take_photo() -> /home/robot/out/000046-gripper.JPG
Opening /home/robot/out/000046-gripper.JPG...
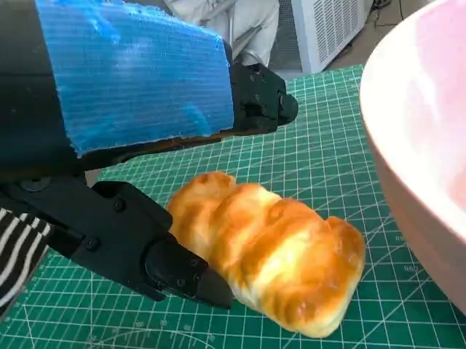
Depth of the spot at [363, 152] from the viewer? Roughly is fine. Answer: ~8 inches
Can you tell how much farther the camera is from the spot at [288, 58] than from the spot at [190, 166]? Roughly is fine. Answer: ~49 inches
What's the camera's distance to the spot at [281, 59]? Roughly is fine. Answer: ~60 inches
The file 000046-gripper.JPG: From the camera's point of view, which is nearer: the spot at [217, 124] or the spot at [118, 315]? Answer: The spot at [217, 124]
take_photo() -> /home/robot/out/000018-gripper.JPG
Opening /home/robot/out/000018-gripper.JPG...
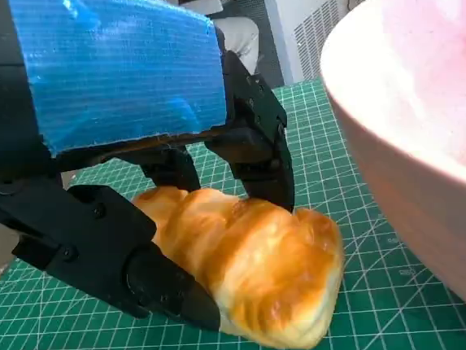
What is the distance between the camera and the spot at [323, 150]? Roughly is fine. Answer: ~9 inches
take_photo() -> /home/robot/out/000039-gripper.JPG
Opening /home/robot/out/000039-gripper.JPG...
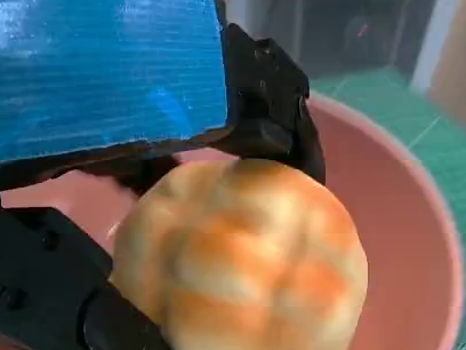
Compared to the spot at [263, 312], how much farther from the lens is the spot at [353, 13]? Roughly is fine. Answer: ~41 inches
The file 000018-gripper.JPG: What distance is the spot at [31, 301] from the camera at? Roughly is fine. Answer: ~8 inches
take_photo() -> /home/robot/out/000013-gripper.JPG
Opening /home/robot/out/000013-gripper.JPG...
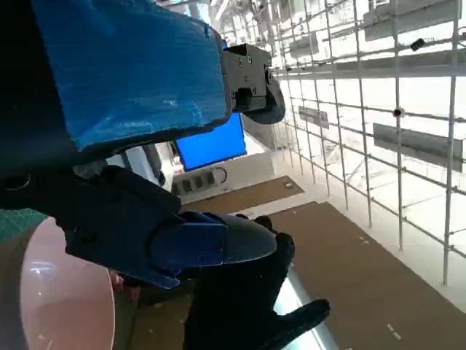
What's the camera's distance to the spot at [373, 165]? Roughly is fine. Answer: ~128 inches
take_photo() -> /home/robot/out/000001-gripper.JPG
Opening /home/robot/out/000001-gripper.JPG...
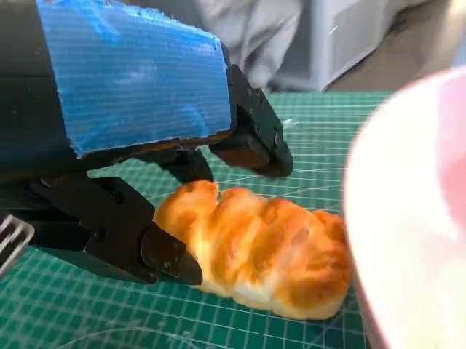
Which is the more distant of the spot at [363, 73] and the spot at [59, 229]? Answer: The spot at [363, 73]
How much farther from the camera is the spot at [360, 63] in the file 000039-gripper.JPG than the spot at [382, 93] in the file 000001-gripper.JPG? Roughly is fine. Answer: 37 inches
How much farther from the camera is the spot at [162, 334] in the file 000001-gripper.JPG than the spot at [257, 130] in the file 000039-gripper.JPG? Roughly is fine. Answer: 2 inches
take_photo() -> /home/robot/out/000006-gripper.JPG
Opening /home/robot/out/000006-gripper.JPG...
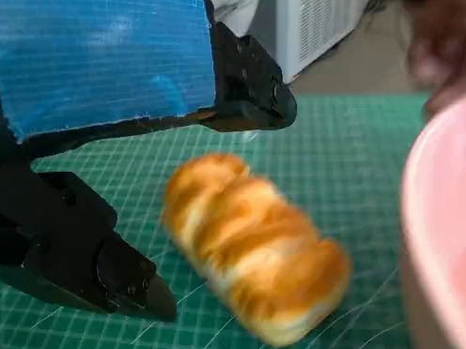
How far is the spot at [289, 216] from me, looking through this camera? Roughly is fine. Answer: ~7 inches
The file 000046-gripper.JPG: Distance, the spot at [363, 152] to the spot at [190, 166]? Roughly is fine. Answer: ~6 inches
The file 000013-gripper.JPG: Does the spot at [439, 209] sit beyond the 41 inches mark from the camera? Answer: Yes
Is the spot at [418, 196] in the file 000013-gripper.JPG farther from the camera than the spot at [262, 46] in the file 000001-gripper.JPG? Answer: Yes
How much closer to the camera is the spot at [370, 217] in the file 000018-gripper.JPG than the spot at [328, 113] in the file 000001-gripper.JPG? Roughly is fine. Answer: 5 inches
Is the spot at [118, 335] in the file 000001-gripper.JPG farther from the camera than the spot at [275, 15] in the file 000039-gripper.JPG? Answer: No
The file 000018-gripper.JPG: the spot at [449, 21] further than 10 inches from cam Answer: No
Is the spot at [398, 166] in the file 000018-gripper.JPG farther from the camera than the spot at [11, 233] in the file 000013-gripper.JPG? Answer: No
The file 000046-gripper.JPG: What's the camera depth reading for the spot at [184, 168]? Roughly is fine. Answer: ~10 inches
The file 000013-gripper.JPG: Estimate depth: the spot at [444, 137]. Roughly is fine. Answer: ~88 inches
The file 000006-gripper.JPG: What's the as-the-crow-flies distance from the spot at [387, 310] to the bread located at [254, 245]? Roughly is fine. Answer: ~3 inches
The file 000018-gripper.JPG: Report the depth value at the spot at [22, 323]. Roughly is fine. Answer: ~7 inches
